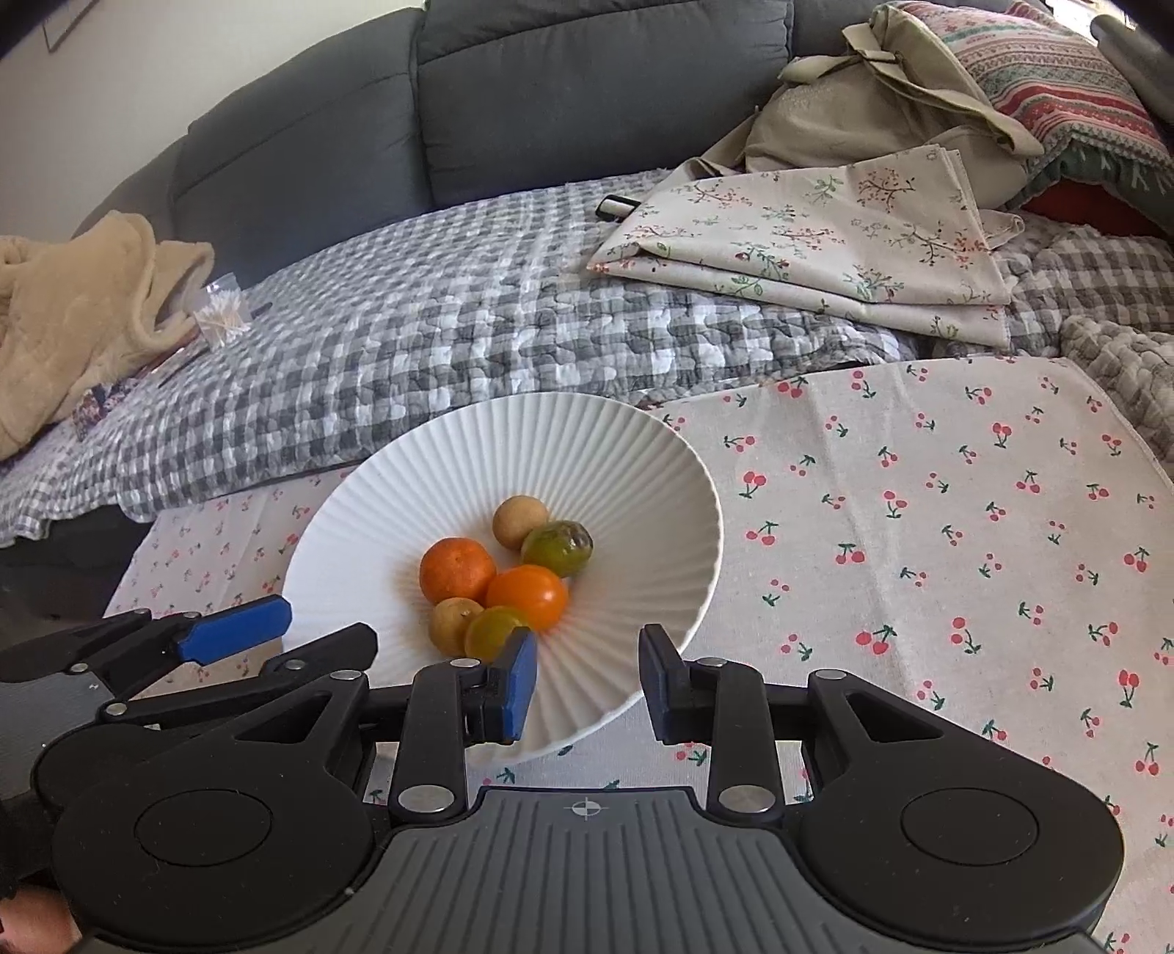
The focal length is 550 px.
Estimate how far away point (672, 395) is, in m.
0.332
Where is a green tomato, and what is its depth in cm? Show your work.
Location: (560, 544)
Opposite edges: (528, 534), (589, 557)
Size in pixels = √((589 − 528)² + (557 − 534)²) = 65 px
Actual size ≈ 3.1 cm
Distance = focal length × actual size ÷ size in pixels = 550 × 3.1 ÷ 65 = 26.2 cm
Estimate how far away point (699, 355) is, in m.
0.332
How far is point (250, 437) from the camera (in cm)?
40.5
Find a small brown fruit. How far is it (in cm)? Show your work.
Location: (519, 514)
Opposite edges: (497, 540), (537, 499)
Size in pixels = √((537 − 497)² + (540 − 499)²) = 57 px
Actual size ≈ 2.9 cm
Distance = focal length × actual size ÷ size in pixels = 550 × 2.9 ÷ 57 = 28.0 cm
